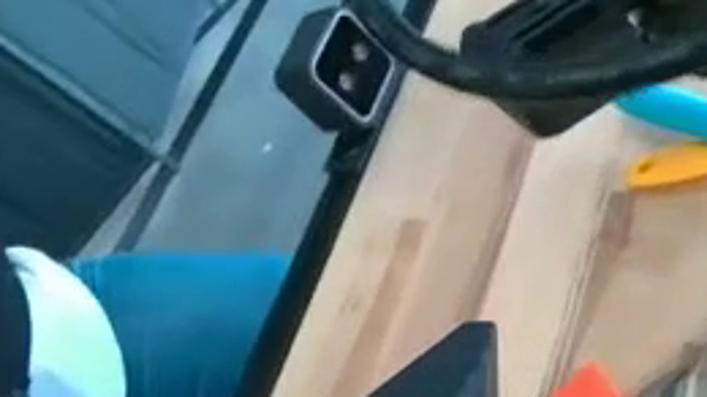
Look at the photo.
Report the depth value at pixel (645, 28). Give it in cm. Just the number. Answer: 20.6
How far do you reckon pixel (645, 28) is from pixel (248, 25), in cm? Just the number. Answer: 235.1
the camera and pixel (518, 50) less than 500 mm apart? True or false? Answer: true
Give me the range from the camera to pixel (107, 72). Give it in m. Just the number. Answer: 2.302
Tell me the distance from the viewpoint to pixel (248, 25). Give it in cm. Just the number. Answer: 249.5
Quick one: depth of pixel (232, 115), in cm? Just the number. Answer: 229.1
